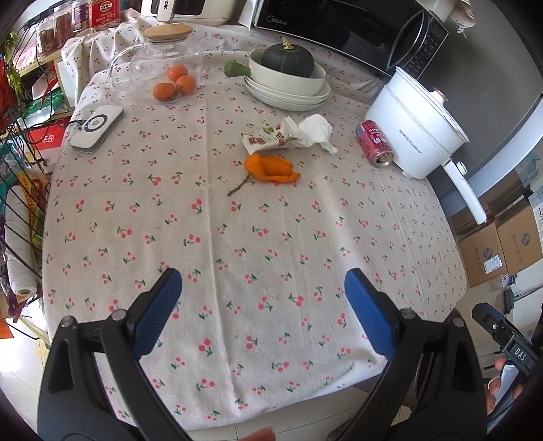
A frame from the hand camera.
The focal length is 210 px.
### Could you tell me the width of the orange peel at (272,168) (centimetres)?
~3.3 centimetres

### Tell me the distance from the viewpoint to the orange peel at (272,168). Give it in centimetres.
~25.4 centimetres

